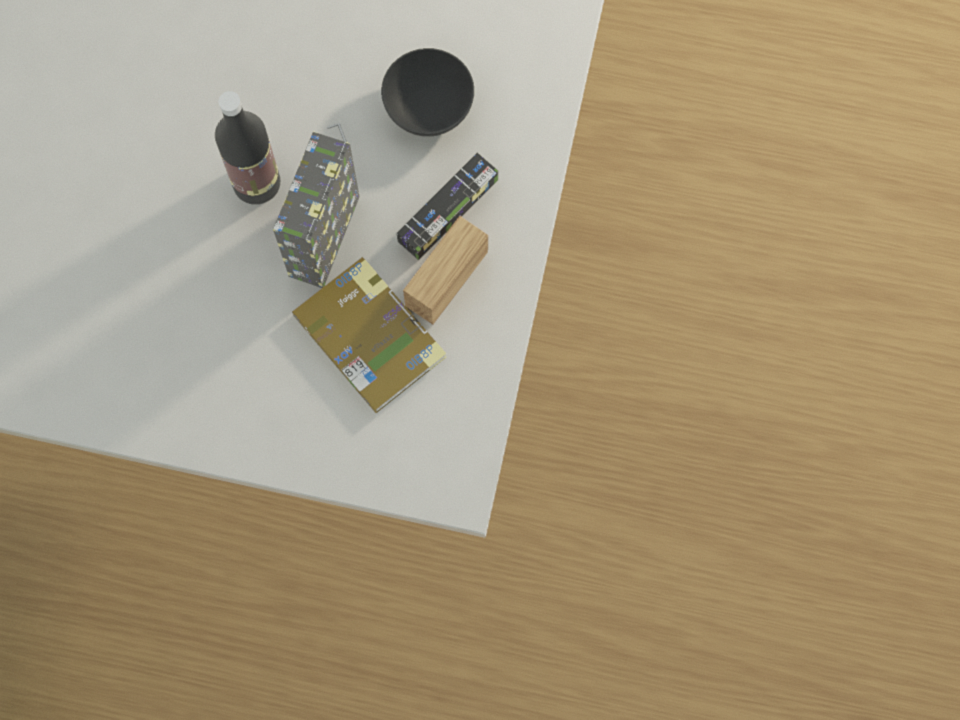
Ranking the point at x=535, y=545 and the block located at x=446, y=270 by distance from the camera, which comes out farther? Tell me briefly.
The point at x=535, y=545 is further.
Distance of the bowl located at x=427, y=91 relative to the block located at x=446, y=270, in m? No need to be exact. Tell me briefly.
Close to 0.3 metres.
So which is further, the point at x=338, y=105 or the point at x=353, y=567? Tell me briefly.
Looks like the point at x=353, y=567.
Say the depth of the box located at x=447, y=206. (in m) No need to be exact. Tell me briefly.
2.6 metres, roughly.
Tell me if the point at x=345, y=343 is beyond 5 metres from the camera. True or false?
False.
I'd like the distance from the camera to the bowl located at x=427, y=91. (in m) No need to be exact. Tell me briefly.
Depth: 2.7 metres.
